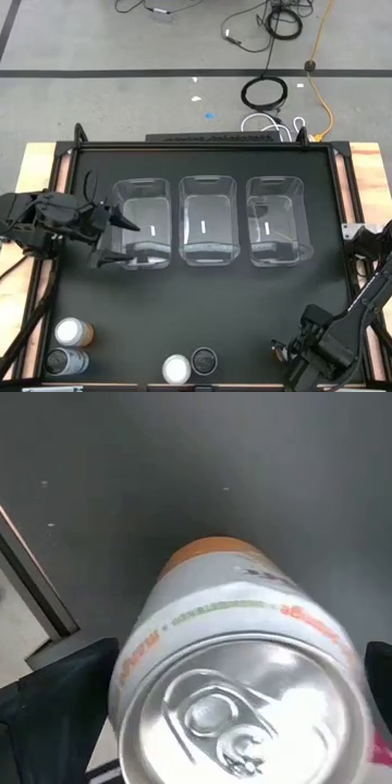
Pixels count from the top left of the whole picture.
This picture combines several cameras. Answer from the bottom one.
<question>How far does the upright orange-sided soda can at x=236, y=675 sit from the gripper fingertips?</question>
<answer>Something like 19mm.</answer>
